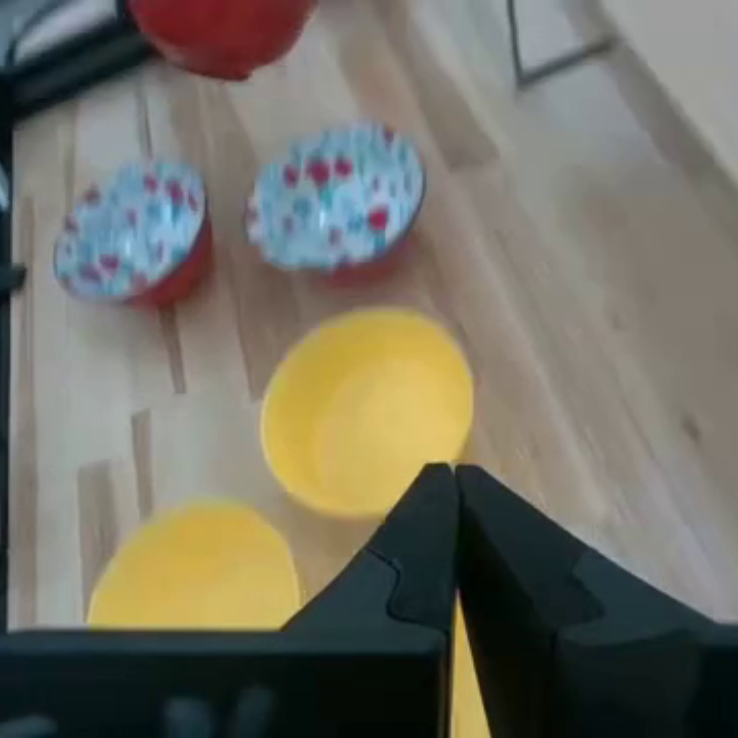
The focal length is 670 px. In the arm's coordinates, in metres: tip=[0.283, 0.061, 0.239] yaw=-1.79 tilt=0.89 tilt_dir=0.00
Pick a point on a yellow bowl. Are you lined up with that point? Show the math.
Yellow bowl: pixel (370, 390)
Spot straight below the gripper: (538, 650)
Offset right in the picture: about -0.084 m
Offset up in the picture: about 0.149 m
Picture right, in the arm's axes = (cos(yaw), sin(yaw)) = (cos(-1.79), sin(-1.79)) = (-0.217, -0.976)
Picture up, in the arm's axes = (-sin(yaw), cos(yaw)) = (0.976, -0.217)
Move = offset right * picture right + offset up * picture up = -0.084 * (-0.217, -0.976) + 0.149 * (0.976, -0.217) = (0.164, 0.050) m
Goal = tip + move = (0.283, 0.061) + (0.164, 0.050) = (0.447, 0.111) m
Length of the move = sqrt(0.164^2 + 0.050^2) = 0.171 m
Lined up (within 0.02 m)? 0.171 >= 0.02, so no
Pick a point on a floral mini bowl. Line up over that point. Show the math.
Floral mini bowl: pixel (337, 193)
Spot straight below the gripper: (538, 650)
Offset right in the picture: about -0.105 m
Offset up in the picture: about 0.298 m
Picture right, in the arm's axes = (cos(yaw), sin(yaw)) = (cos(-1.79), sin(-1.79)) = (-0.217, -0.976)
Picture up, in the arm's axes = (-sin(yaw), cos(yaw)) = (0.976, -0.217)
Move = offset right * picture right + offset up * picture up = -0.105 * (-0.217, -0.976) + 0.298 * (0.976, -0.217) = (0.314, 0.038) m
Goal = tip + move = (0.283, 0.061) + (0.314, 0.038) = (0.597, 0.099) m
Length of the move = sqrt(0.314^2 + 0.038^2) = 0.316 m
Already lined up (within 0.02 m)? 0.316 >= 0.02, so no
